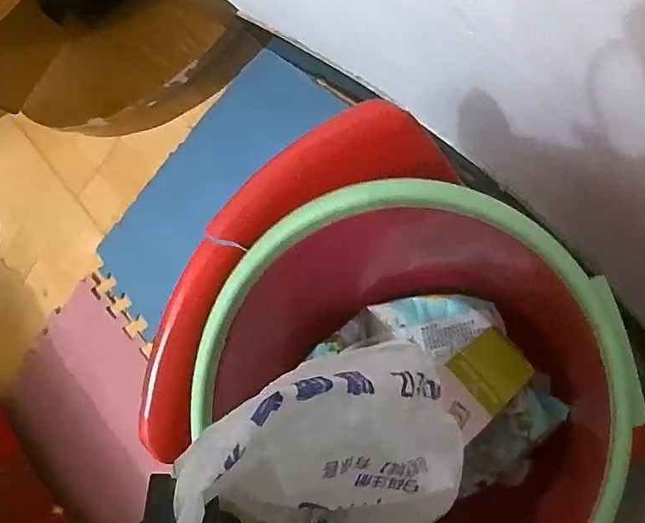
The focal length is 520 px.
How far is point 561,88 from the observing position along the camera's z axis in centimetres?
32.0

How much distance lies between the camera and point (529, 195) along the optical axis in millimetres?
587

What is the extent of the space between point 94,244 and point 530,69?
89.6 cm

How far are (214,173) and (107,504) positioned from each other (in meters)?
0.660

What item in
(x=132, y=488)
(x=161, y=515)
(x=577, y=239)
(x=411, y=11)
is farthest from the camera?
(x=132, y=488)

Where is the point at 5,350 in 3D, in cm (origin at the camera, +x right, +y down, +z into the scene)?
(-73.4, 19.2, 103.6)

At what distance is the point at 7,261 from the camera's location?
3.566 ft

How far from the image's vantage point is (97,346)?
93.5cm

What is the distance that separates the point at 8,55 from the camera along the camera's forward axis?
877 mm

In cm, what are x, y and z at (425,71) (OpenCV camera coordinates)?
(11.5, -19.8, 51.0)

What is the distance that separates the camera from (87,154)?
1.036 m

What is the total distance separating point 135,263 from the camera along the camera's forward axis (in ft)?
3.060

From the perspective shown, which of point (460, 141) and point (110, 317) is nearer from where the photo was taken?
point (460, 141)

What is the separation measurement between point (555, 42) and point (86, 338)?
0.954 m

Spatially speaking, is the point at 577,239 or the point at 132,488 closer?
the point at 577,239

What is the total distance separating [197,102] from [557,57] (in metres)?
0.745

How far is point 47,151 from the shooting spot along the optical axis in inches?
42.99

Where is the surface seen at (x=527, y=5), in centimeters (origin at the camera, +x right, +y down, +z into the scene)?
(13.0, -15.4, 26.7)

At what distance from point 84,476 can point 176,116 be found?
736mm

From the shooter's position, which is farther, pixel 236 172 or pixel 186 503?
pixel 236 172

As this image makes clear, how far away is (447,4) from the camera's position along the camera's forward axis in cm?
34.2

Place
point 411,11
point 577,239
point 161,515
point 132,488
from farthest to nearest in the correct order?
point 132,488
point 577,239
point 411,11
point 161,515

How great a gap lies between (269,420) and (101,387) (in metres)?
0.922
